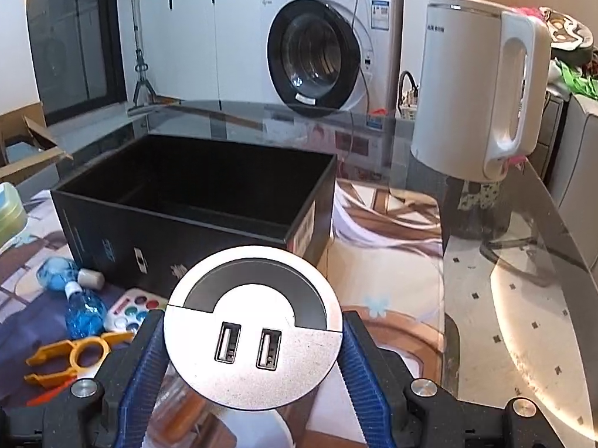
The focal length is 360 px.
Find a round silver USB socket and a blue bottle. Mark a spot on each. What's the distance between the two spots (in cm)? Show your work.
Round silver USB socket: at (251, 329), depth ≈ 10.9 cm
Blue bottle: at (84, 311), depth ≈ 21.0 cm
Offset across the image ≈ 11.1 cm
Depth offset = 21.0 - 10.9 = 10.1 cm
Distance = √(offset across the image² + depth offset²) = √(11.1² + 10.1²) = 15.0 cm
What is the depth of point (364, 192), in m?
0.357
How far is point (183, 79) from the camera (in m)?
2.042
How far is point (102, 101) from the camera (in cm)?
219.7
